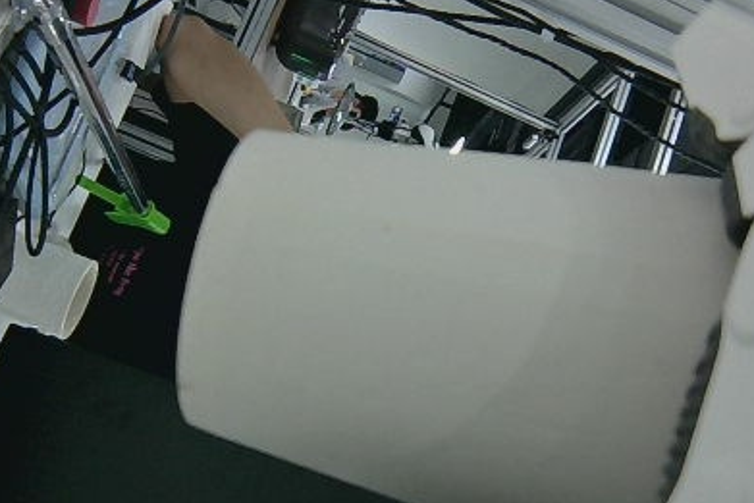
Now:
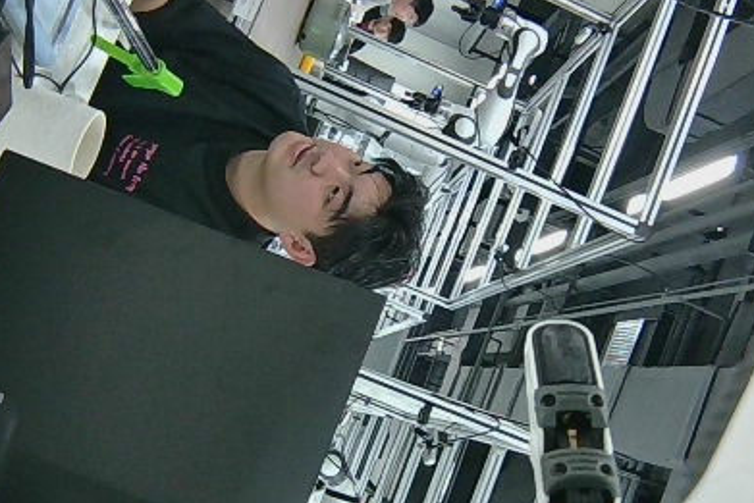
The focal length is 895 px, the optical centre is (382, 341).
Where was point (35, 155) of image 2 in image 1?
[31, 319]
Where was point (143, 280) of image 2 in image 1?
[163, 463]
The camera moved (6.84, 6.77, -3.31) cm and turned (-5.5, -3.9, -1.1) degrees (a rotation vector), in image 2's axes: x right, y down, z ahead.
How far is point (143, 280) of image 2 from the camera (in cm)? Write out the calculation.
Match in image 1: (163, 463)
Lens distortion: small
With the camera's turn undone = (163, 463) rotated by (5.5, 3.9, 1.1) degrees = (227, 372)
Disparity in y = 372 - 280 = 92 px
Pixels from centre = 372 - 341 = 31 px
Depth = (focal length × move down - pixels from centre × move ahead) / disparity = (895 × 6.77 - 31 × (-3.31)) / 92 = (6059.15 - (-102.61)) / 92 = 6161.76 / 92 = 67.0 cm
